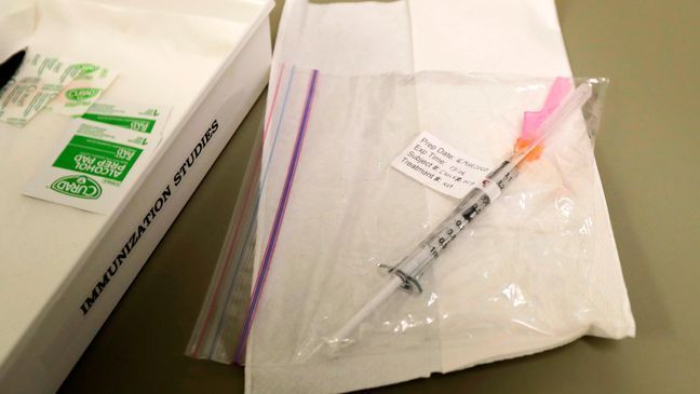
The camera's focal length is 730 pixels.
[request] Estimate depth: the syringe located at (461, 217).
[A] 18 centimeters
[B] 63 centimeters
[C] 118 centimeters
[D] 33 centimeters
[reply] [D]
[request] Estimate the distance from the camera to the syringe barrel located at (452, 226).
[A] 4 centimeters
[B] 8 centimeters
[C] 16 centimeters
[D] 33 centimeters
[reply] [D]
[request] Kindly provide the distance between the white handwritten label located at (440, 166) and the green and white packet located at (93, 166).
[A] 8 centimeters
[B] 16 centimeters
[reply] [B]
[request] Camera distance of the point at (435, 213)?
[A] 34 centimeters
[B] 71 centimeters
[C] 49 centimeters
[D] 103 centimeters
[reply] [A]
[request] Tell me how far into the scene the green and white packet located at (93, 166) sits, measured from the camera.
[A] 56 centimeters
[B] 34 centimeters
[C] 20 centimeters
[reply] [B]
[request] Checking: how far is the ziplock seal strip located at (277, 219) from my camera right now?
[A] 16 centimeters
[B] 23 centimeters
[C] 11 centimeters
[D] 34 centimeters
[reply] [D]
